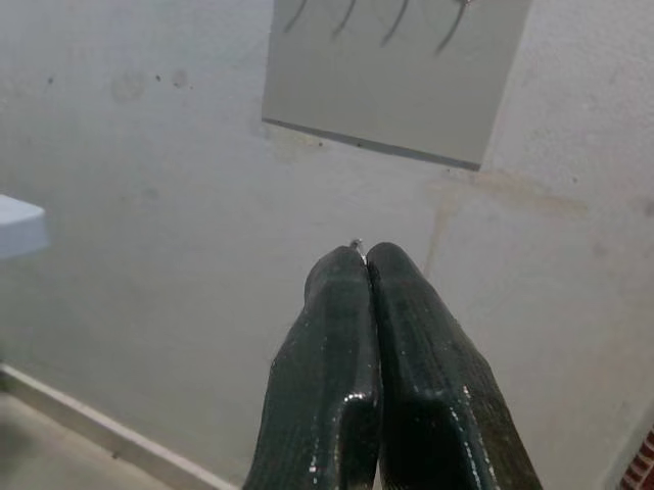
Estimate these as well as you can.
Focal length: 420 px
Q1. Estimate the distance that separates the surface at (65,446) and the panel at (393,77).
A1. approx. 103.4 cm

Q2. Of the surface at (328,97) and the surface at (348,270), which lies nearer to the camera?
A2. the surface at (348,270)

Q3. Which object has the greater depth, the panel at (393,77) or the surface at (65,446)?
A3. the surface at (65,446)

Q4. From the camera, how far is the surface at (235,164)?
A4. approx. 60.8 cm

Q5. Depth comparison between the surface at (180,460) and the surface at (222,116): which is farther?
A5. the surface at (180,460)

